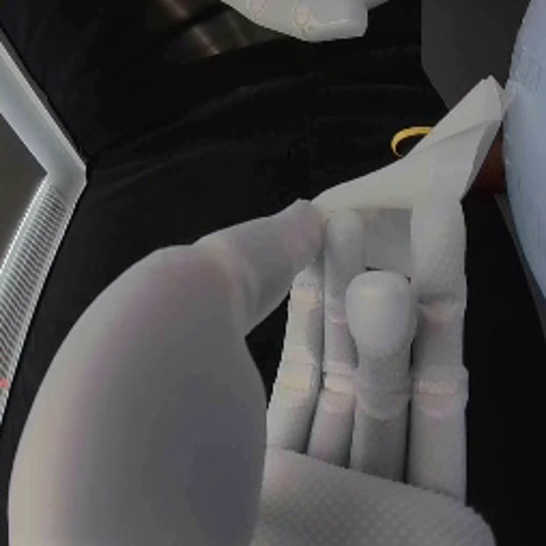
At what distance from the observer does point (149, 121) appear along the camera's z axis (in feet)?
4.039

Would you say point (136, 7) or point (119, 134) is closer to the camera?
point (136, 7)

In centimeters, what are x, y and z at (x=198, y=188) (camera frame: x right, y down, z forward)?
(-27.8, -26.3, 107.6)

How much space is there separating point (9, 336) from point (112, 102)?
0.974 metres

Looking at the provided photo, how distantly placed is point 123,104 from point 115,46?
23.6cm

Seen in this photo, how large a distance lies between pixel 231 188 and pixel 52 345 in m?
0.890

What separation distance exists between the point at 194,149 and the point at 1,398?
48.79 inches

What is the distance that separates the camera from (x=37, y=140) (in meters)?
1.067

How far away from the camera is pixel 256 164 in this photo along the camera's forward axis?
3.403ft

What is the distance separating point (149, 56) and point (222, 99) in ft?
1.115

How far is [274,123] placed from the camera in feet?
3.561

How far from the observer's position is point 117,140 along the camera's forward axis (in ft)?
4.245

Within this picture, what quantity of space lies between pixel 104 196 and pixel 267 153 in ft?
2.705

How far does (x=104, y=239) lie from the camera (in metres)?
1.127

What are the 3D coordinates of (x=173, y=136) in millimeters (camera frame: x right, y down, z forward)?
(-441, -505, 1230)

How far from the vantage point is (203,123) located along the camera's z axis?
1192 millimetres

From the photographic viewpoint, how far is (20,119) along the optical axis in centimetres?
96.6

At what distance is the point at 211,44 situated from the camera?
1011mm

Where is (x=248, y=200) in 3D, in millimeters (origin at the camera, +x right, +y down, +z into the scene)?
(-82, -196, 978)
